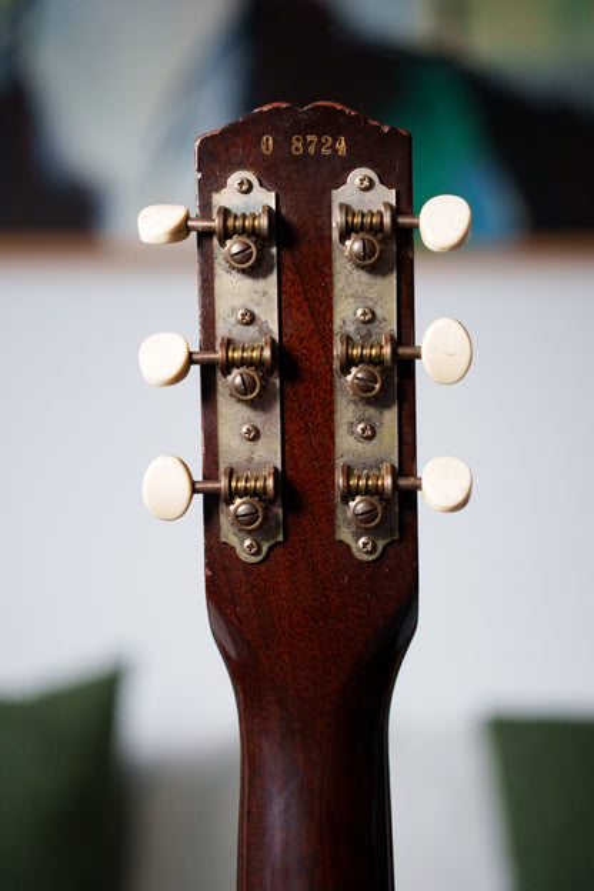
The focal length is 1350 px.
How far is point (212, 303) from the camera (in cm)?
37.5
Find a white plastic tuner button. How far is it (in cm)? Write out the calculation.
Location: (446, 350)
Edges: (446, 319), (447, 383)
Apparent size = √((447 - 446)² + (383 - 319)²) = 64 px
Actual size ≈ 1.7 cm
Distance = focal length × actual size / apparent size = 1350 × 1.7 / 64 = 35.9 cm
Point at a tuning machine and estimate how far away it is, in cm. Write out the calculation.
Location: (227, 357)
Edges: (139, 356), (273, 367)
Apparent size = √((273 - 139)² + (367 - 356)²) = 134 px
Actual size ≈ 3.7 cm
Distance = focal length × actual size / apparent size = 1350 × 3.7 / 134 = 37.3 cm
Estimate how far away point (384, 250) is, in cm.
37.4
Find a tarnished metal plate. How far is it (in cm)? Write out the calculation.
Location: (380, 321)
Edges: (363, 167), (366, 559)
Apparent size = √((366 - 363)² + (559 - 167)²) = 392 px
Actual size ≈ 10.9 cm
Distance = focal length × actual size / apparent size = 1350 × 10.9 / 392 = 37.5 cm
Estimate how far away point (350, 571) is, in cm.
37.9
